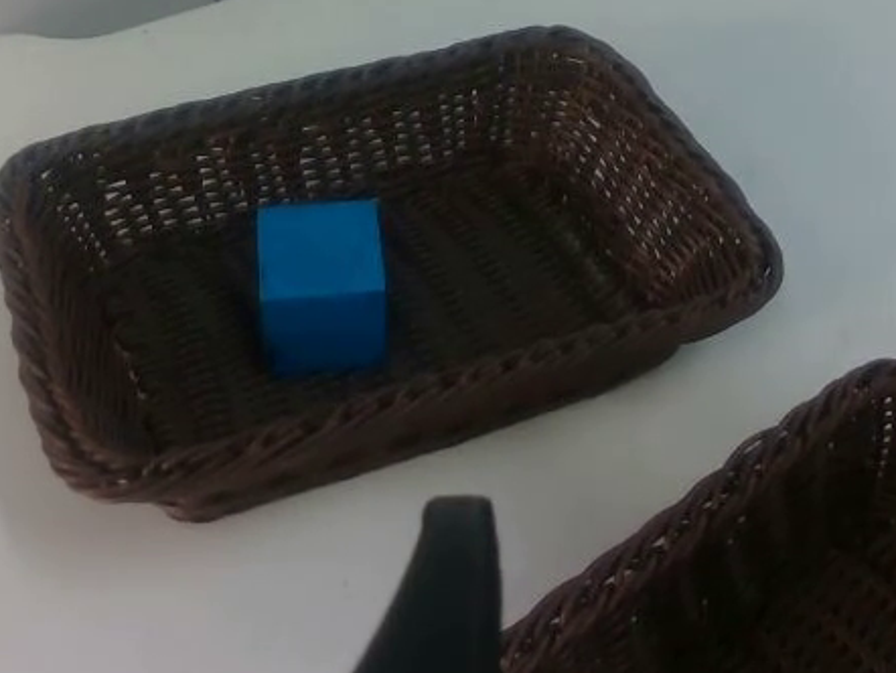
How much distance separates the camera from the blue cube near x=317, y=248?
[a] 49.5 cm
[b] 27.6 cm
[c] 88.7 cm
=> a
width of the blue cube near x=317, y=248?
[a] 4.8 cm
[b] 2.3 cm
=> a
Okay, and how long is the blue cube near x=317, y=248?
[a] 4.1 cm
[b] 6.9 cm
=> b
